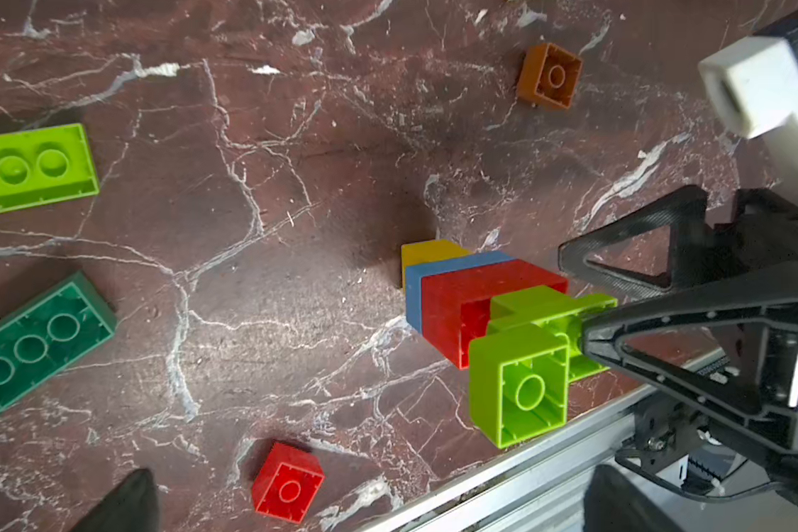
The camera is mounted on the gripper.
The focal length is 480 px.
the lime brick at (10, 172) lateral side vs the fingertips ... left
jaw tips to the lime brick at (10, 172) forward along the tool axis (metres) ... 0.142
